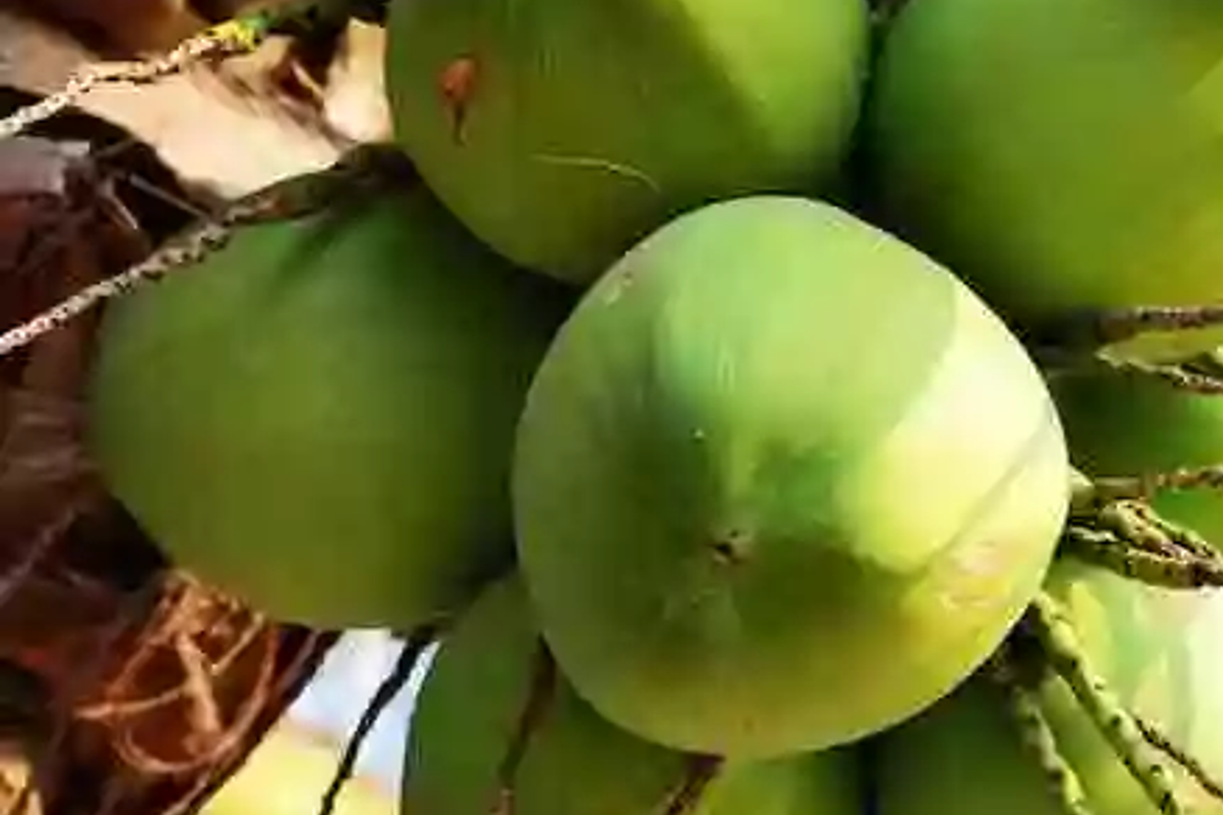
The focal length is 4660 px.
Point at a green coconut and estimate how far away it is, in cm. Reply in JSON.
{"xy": [783, 484], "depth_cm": 147.7}
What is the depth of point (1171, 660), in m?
1.618
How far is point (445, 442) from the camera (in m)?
1.628
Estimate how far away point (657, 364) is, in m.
1.488
